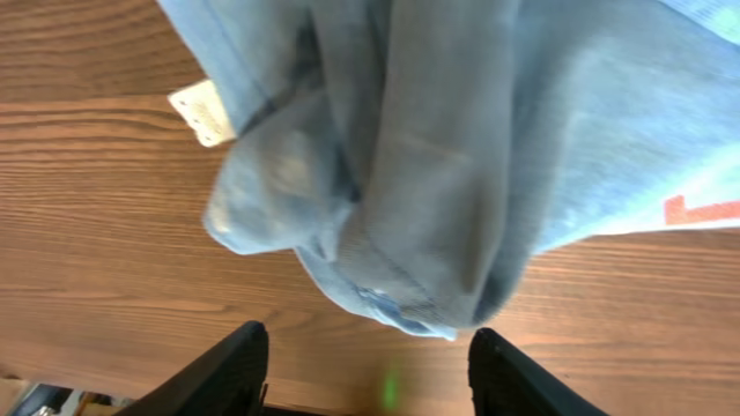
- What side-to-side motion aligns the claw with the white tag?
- left 7.2 centimetres
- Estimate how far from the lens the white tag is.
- around 15.6 centimetres
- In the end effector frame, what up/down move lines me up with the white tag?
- up 4.3 centimetres
